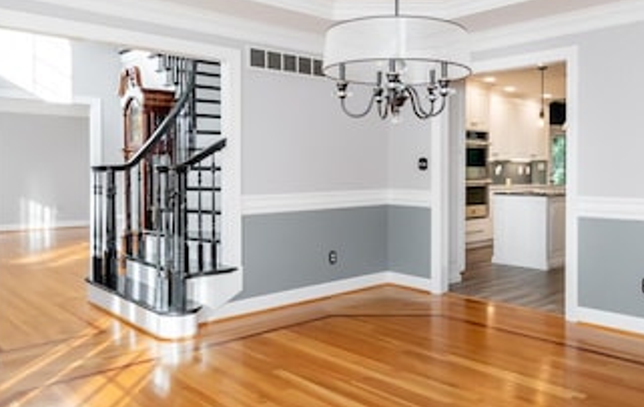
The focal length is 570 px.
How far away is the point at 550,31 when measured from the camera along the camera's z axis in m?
4.60

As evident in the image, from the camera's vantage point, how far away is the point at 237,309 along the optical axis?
16.6 feet

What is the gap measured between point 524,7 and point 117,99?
8111 mm

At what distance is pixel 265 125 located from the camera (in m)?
5.19

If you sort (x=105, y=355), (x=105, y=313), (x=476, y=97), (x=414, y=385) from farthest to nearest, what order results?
(x=476, y=97)
(x=105, y=313)
(x=105, y=355)
(x=414, y=385)

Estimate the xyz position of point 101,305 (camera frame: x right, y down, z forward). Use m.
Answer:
(-1.95, 0.91, 5.53)

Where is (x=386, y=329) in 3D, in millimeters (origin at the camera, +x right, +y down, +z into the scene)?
(528, 993, 4534)

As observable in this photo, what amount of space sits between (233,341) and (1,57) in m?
8.20

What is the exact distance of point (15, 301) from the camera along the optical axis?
583cm

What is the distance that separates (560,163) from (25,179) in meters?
10.1

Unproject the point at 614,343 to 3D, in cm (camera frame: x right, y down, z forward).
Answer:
(214, 102, 397)

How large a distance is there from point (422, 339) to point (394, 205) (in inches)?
82.1

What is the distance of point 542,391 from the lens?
320 cm

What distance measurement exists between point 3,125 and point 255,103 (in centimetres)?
858

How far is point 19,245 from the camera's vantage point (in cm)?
980

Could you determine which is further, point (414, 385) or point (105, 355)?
point (105, 355)

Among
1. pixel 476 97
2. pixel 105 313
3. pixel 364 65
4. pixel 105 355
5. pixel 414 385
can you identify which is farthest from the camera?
pixel 476 97

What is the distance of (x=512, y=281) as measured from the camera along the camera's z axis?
6.10 m

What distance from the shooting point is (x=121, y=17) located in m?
4.37

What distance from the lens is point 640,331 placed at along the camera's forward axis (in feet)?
13.5

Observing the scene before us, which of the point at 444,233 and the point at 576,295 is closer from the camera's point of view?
the point at 576,295

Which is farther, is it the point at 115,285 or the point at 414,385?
the point at 115,285

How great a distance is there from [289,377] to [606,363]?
6.72ft
